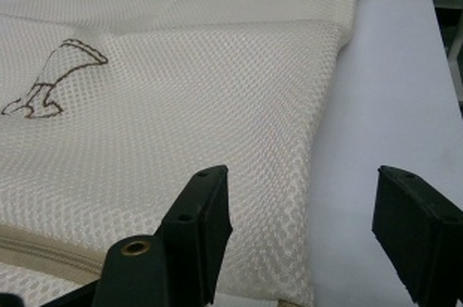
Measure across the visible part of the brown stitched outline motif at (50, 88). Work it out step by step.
True size ≈ 6.6 cm
Endpoints: (25, 117), (89, 46)
Apparent size = √((89 − 25)² + (117 − 46)²) = 96 px
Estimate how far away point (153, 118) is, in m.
0.204
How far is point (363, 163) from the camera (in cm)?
17.1
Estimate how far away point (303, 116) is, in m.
0.178
